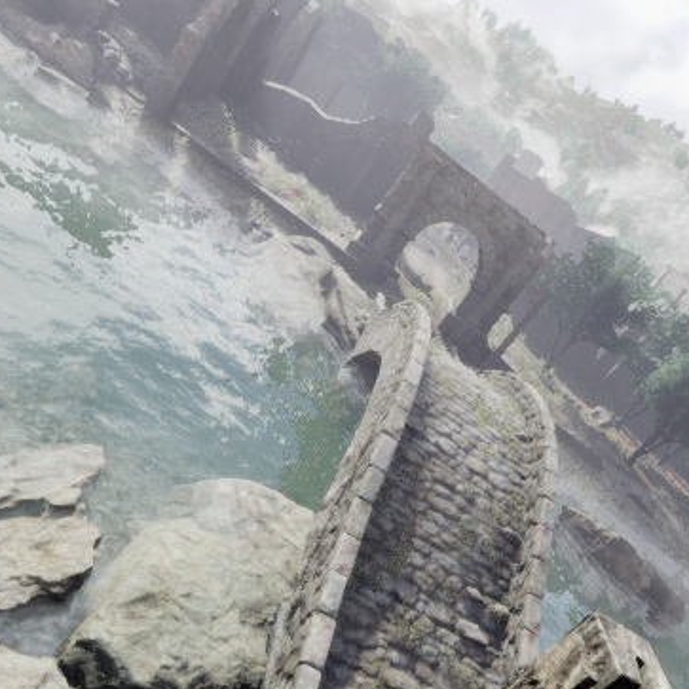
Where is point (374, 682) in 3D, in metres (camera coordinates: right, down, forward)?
(0.48, 5.02, 8.72)

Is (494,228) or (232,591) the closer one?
(232,591)

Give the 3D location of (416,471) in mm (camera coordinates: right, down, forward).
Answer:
(1441, 2479, 11569)

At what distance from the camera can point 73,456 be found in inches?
385

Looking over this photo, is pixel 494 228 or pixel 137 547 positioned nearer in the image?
pixel 137 547

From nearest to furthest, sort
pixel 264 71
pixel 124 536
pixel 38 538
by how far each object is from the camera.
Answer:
pixel 38 538 < pixel 124 536 < pixel 264 71

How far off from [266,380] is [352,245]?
11.5 metres

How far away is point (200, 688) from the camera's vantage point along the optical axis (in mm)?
7433

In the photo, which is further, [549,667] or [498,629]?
[498,629]

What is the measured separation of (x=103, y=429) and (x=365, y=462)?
510 centimetres

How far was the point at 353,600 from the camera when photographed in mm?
9506

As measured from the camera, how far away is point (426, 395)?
43.5 feet

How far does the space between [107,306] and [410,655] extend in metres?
11.9

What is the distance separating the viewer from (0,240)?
16349 millimetres

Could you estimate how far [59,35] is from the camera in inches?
1029

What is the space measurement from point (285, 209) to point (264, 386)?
11.6m

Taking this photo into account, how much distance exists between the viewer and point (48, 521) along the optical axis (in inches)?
330

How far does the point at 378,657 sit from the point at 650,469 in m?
32.9

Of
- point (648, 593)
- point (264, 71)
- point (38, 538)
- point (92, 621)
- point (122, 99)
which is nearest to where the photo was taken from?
point (92, 621)

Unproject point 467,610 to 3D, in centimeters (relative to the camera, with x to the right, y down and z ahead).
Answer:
(224, 478, 1047)

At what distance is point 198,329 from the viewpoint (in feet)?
61.4

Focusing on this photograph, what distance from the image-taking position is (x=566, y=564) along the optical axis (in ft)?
70.2

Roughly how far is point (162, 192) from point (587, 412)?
27.7 metres
